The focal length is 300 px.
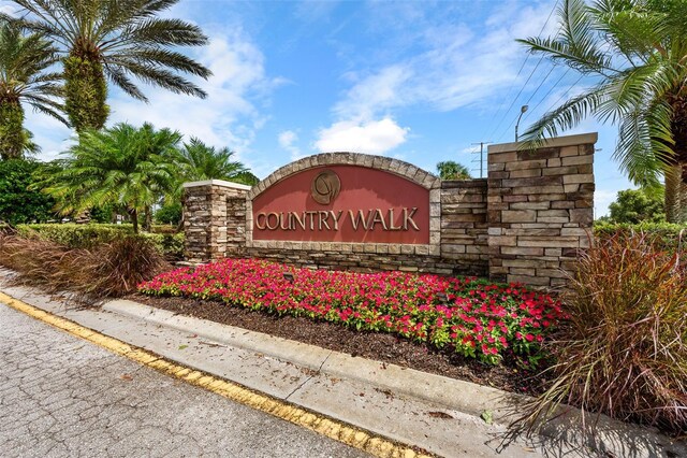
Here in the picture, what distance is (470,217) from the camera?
491 cm

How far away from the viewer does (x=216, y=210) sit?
23.5 ft

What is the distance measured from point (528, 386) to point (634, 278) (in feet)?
4.24

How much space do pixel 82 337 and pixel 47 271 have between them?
3.86 metres

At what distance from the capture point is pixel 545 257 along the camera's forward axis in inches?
165

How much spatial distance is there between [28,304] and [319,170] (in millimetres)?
5885

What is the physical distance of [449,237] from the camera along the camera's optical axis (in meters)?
5.07

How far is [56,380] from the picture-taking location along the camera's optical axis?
294 centimetres

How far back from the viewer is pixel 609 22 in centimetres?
554

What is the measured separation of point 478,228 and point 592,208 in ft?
4.76

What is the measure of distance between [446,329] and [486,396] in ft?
2.64

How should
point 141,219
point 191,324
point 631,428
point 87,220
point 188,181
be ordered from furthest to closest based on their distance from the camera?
point 141,219 > point 87,220 > point 188,181 > point 191,324 > point 631,428

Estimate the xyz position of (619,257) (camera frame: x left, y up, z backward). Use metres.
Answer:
(-2.62, -0.27, -2.81)

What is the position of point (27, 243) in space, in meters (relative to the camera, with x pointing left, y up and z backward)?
(8.24, -0.38, -7.75)

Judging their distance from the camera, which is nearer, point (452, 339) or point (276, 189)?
point (452, 339)

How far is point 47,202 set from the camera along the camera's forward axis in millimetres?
14156

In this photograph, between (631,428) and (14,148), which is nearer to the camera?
(631,428)

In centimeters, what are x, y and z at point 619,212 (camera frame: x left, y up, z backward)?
(-1939, 117, -2084)

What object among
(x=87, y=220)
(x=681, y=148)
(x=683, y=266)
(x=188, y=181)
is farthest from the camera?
(x=87, y=220)

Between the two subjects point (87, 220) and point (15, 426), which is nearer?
point (15, 426)

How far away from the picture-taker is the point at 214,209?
7098 millimetres

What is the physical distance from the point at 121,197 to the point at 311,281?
5.44 meters

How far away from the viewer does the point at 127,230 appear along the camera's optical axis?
1095 cm
